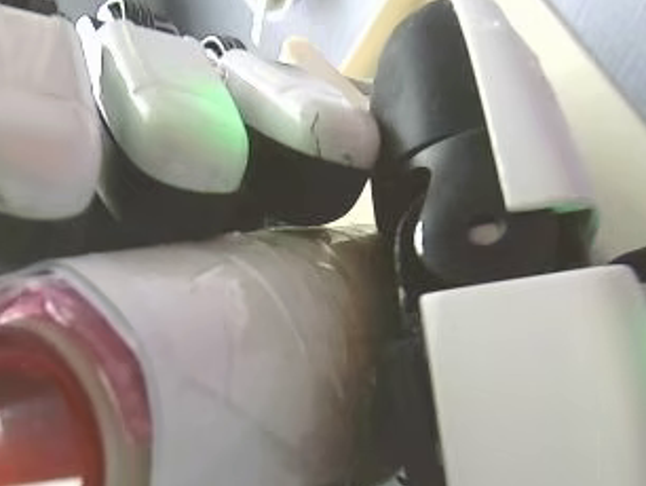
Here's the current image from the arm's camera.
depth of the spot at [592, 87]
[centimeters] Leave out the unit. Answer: 21.9
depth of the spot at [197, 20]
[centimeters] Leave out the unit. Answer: 38.0
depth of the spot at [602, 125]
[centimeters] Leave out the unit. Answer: 22.3
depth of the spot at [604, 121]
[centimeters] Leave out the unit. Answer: 22.1
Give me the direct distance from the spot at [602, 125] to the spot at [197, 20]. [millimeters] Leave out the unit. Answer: 234
